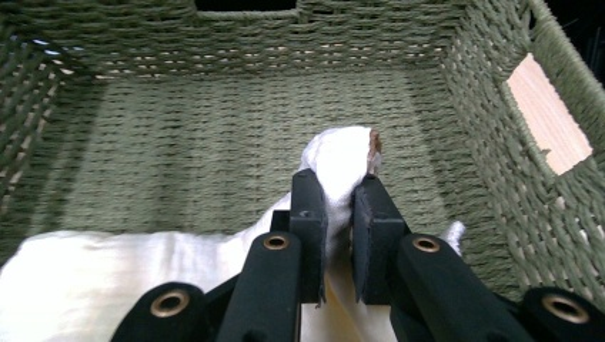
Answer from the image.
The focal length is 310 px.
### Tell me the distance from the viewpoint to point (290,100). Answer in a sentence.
Point (290,100) appears at a camera distance of 29.9 centimeters.

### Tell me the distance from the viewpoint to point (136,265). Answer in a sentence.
Point (136,265) appears at a camera distance of 20.2 centimeters.

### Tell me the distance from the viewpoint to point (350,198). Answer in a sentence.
Point (350,198) appears at a camera distance of 9.1 centimeters.

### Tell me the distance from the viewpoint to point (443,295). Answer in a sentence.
Point (443,295) appears at a camera distance of 5.3 centimeters.

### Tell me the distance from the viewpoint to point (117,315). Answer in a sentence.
Point (117,315) appears at a camera distance of 18.5 centimeters.

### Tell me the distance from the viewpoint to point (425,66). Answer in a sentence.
Point (425,66) appears at a camera distance of 32.1 centimeters.

